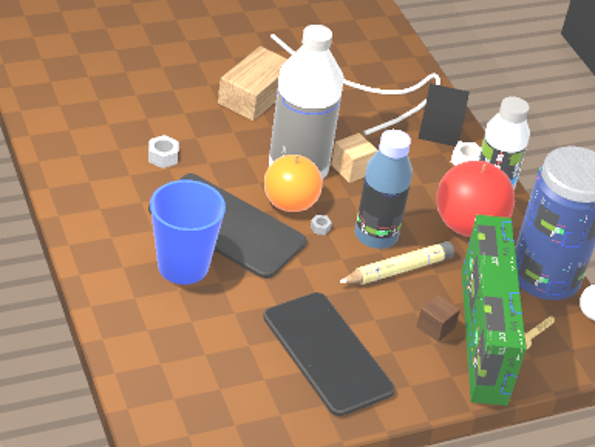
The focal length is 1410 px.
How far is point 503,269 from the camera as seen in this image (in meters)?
1.371

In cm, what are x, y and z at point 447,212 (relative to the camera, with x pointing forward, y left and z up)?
(149.1, -15.9, 1.2)

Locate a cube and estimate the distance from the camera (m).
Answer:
(438, 317), 1.391 m

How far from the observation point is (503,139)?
152.3cm

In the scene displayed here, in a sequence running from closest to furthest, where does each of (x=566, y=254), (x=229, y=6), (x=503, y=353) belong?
(x=503, y=353) < (x=566, y=254) < (x=229, y=6)

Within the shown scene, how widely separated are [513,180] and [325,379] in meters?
0.368

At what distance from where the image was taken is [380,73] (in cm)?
172.4

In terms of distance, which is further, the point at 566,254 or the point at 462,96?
the point at 462,96

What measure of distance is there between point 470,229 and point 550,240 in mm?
108

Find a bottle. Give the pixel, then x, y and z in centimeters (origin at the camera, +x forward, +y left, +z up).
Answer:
(507, 138), at (152.2, -22.7, 9.2)

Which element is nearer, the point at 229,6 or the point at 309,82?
the point at 309,82

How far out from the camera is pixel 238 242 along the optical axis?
1468 millimetres

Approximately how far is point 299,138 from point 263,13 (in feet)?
1.087

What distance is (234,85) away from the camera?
1613mm

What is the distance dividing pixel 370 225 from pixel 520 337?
0.239m

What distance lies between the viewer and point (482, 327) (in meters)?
1.329

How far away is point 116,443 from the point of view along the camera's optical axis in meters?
1.272

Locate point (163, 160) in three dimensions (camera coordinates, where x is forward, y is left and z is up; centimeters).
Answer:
(154.3, 14.7, 6.9)

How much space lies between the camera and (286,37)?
69.16 inches

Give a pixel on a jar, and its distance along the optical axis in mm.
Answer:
[563, 221], 1386 mm
